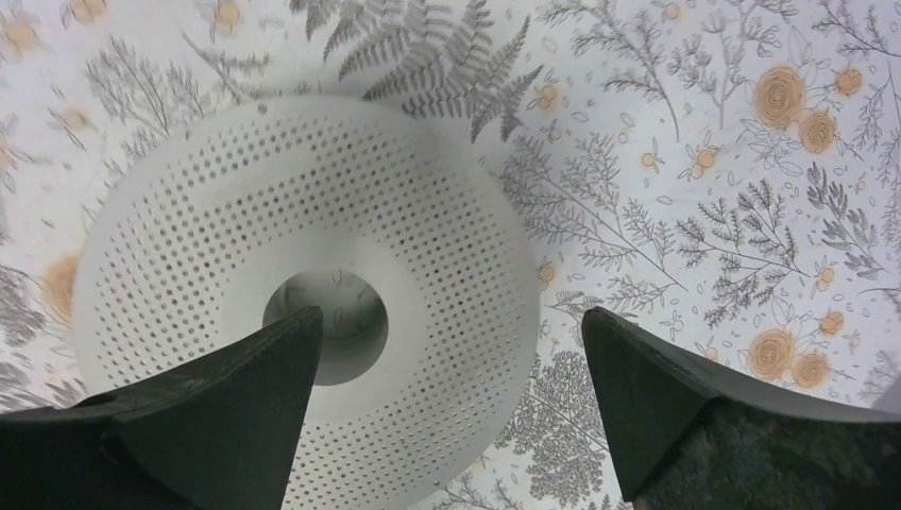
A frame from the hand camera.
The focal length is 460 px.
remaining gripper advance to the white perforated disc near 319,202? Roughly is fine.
0.06 m.
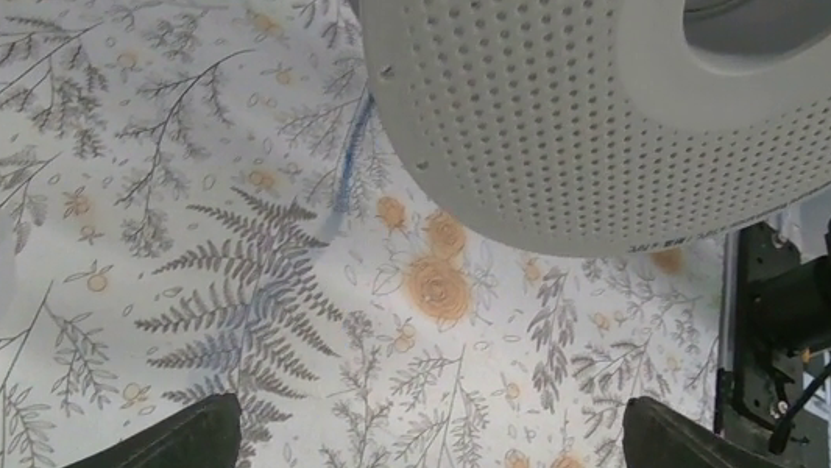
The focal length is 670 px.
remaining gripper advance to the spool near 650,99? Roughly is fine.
0.06 m.
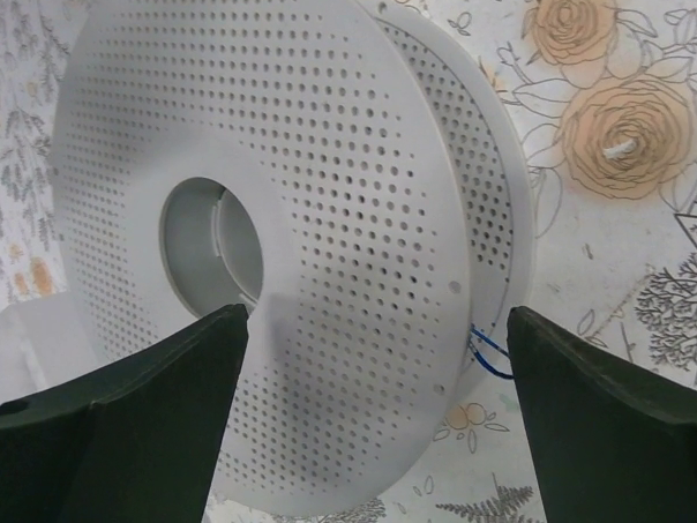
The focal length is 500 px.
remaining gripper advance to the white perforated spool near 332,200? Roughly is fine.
0.02 m.
